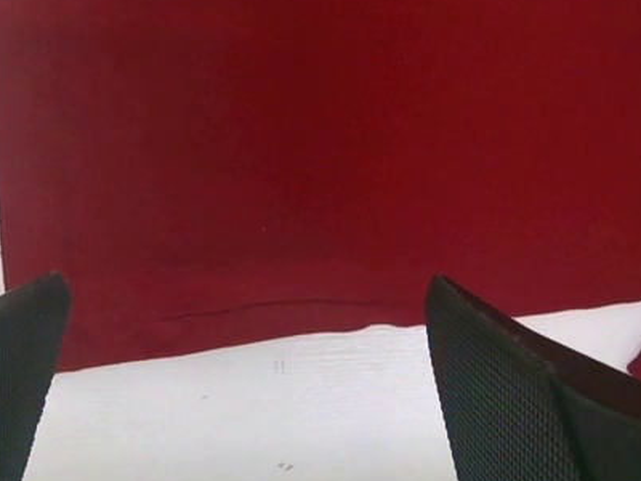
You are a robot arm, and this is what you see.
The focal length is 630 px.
depth of the spot at pixel (438, 121) = 10.6 inches
depth of the spot at pixel (170, 444) = 11.9 inches
depth of the spot at pixel (100, 348) = 10.4 inches
depth of the spot at pixel (247, 93) = 9.3 inches
depth of the spot at pixel (556, 388) = 3.4 inches
